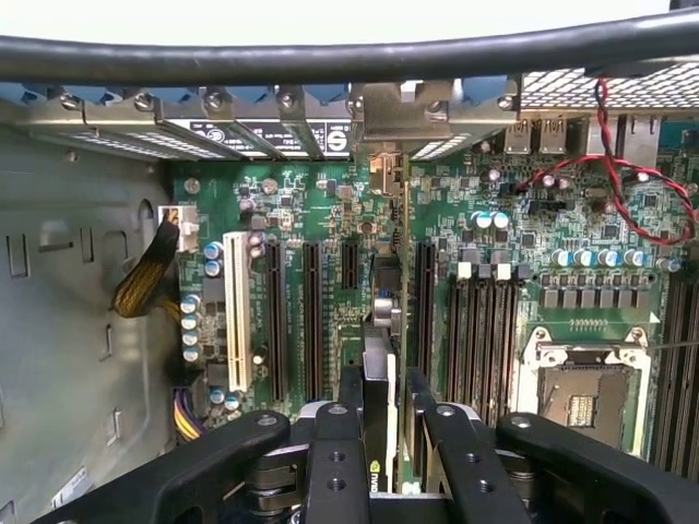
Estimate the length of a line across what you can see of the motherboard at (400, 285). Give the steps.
True size ~ 27.4 cm
Endpoints: (179, 271), (666, 303)
Size in the image = sqrt((666 - 179)**2 + (303 - 271)**2) = 488 px
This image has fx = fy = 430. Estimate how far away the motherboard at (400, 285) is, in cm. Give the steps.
Distance from the camera = focal length * true size / size in the image = 430 * 27.4 / 488 = 24.1 cm
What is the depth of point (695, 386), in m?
0.247
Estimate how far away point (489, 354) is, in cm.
24.1
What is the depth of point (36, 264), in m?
0.140
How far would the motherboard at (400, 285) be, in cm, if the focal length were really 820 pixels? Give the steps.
Distance from the camera = focal length * true size / size in the image = 820 * 27.4 / 488 = 46.0 cm
